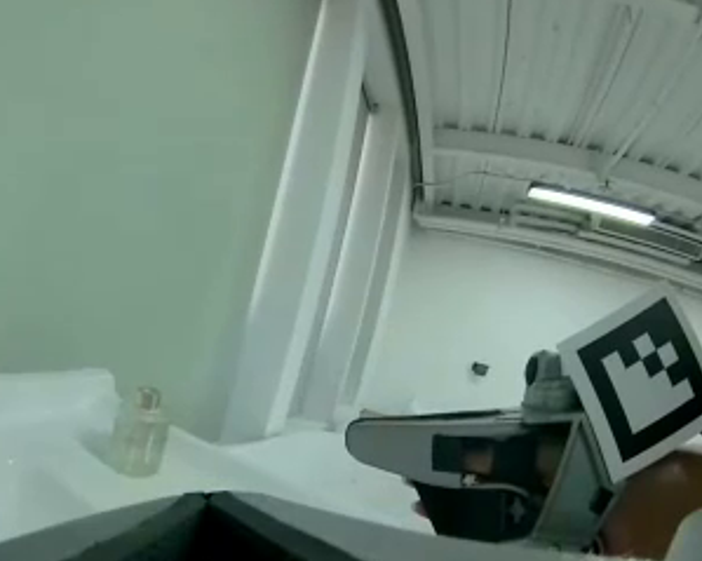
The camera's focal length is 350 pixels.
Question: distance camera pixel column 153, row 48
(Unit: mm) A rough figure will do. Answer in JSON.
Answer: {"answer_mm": 643}

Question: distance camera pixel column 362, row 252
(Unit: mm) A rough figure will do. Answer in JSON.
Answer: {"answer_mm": 2404}

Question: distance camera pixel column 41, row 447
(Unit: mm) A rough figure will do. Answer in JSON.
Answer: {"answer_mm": 266}

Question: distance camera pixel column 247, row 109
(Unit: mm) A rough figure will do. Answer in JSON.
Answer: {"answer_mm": 1073}

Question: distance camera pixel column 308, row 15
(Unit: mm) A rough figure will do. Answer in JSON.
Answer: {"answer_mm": 1480}

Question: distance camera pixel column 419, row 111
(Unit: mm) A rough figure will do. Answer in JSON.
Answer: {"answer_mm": 2792}

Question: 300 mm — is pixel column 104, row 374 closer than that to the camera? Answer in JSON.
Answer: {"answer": false}

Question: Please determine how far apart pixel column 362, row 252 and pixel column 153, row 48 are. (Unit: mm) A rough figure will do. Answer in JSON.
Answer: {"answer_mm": 1856}

